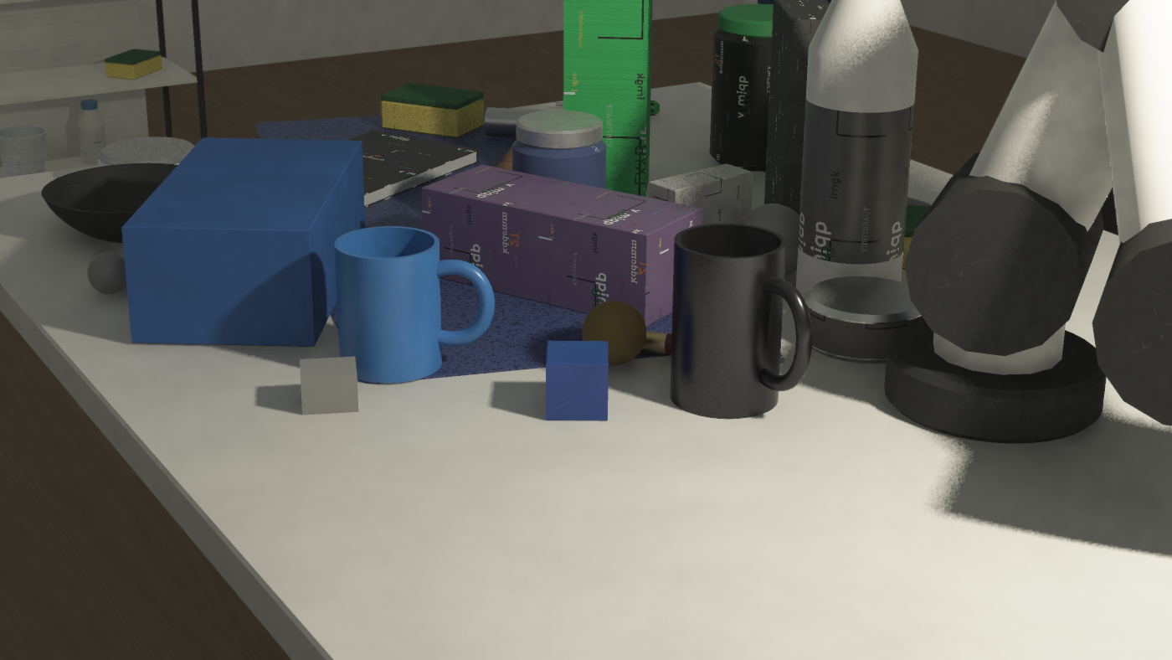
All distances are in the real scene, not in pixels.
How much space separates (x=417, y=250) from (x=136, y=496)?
144.3 cm

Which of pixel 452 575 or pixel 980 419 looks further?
pixel 980 419

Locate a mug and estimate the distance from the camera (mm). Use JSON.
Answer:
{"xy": [732, 322], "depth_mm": 1114}

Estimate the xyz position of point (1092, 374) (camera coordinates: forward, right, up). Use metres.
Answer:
(1.118, 0.311, -0.027)

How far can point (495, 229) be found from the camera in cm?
132.7

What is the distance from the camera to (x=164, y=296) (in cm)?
123.1

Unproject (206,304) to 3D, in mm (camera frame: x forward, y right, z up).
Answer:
(1232, -256, 17)

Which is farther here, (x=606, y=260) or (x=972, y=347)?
(x=606, y=260)

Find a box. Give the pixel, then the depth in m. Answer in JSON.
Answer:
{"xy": [243, 243], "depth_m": 1.215}

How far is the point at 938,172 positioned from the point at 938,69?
3.461 m

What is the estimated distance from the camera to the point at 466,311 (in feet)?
4.283

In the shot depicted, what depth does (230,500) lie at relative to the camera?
1.027 meters

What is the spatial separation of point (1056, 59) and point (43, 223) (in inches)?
33.29

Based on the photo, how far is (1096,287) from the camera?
136.8 cm

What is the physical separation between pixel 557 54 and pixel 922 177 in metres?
3.583

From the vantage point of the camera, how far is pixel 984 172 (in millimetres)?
1093

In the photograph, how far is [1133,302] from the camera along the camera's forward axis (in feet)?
3.040

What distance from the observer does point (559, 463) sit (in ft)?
3.528

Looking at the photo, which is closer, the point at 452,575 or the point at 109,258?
the point at 452,575
